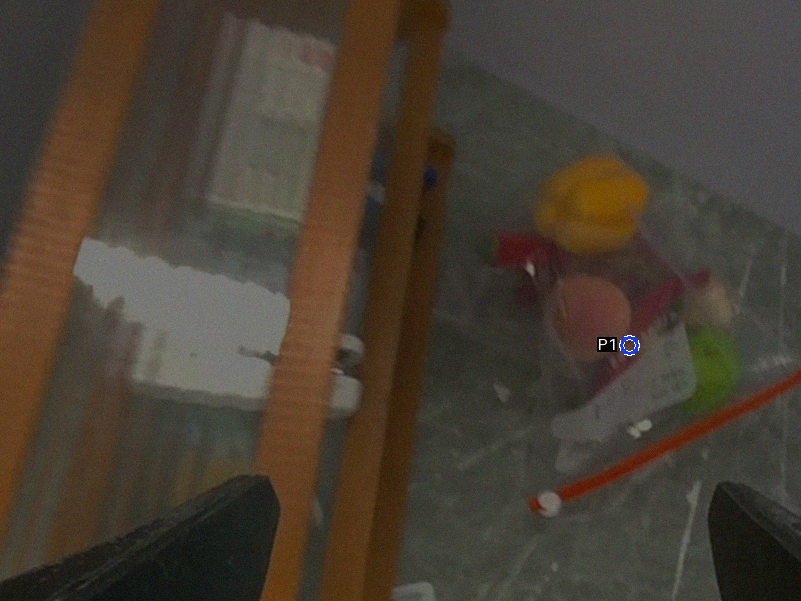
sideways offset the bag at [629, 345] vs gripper Right by 81mm
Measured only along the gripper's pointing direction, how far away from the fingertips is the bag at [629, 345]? 320mm
